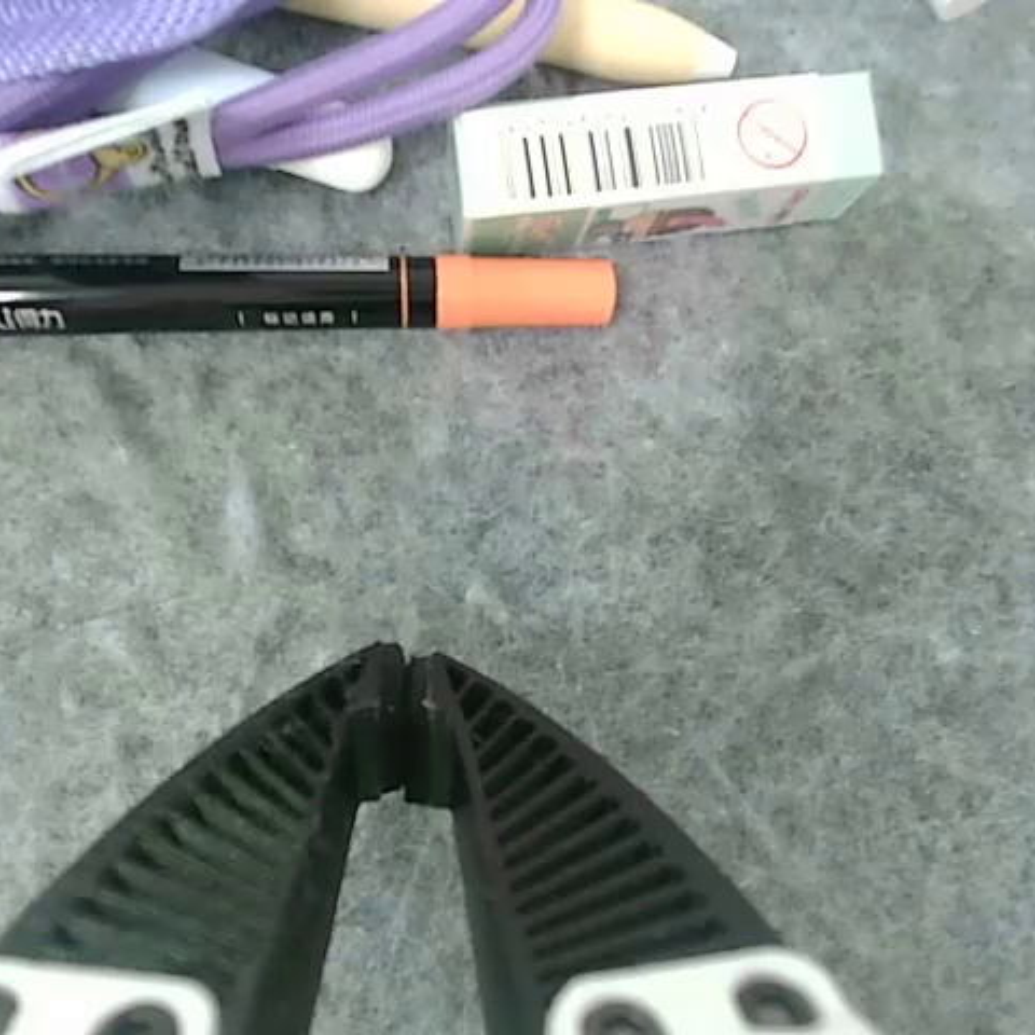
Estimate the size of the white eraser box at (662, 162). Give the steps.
Actual size ≈ 6.2 cm
Endpoints: (457, 185), (881, 138)
Apparent size = √((881 − 457)² + (185 − 138)²) = 427 px
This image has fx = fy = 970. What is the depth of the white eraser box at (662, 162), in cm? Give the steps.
Distance = focal length × actual size ÷ apparent size = 970 × 6.2 ÷ 427 = 14.1 cm
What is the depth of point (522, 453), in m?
0.145
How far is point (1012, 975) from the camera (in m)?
0.141
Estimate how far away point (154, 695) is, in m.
0.136
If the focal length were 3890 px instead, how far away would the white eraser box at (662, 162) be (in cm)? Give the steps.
Distance = focal length × actual size ÷ apparent size = 3890 × 6.2 ÷ 427 = 56.5 cm
